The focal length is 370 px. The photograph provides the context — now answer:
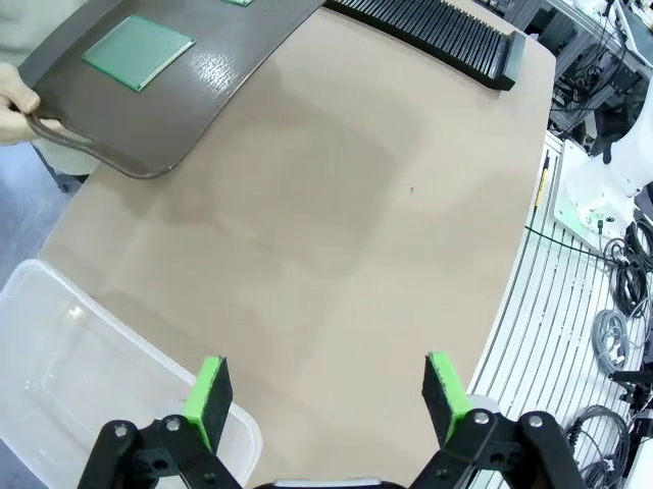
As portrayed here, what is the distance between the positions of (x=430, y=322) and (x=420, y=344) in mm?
31

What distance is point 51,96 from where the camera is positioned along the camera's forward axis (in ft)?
0.924

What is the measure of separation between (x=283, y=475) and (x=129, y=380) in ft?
0.706

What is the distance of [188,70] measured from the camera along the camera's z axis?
302 millimetres

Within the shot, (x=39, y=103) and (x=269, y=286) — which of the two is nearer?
(x=39, y=103)

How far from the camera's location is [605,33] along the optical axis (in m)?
1.048

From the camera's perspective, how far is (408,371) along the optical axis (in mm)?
429

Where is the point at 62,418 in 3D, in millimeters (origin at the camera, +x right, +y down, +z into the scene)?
(-340, 218, 348)

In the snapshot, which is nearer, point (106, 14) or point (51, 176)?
point (106, 14)

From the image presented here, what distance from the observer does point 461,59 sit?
1.875 ft

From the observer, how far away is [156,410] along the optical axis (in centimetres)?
37.3

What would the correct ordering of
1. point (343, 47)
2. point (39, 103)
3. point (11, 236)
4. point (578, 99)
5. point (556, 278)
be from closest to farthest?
point (39, 103) → point (343, 47) → point (556, 278) → point (11, 236) → point (578, 99)

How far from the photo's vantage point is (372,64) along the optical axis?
0.561 metres

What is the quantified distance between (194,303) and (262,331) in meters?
0.089

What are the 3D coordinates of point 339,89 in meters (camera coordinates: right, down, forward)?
(0.018, -0.248, 0.536)

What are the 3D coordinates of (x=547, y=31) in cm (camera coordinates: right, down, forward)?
(129.6, -128.5, 162.3)

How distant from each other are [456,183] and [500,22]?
1.609 feet

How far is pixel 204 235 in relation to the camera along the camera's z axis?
1.454ft

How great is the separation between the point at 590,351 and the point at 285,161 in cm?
71.4

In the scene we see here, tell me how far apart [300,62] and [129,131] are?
357 millimetres

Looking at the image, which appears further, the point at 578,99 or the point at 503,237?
the point at 578,99

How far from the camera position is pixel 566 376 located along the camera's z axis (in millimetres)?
597

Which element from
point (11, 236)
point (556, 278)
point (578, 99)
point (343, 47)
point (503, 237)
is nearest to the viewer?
point (503, 237)
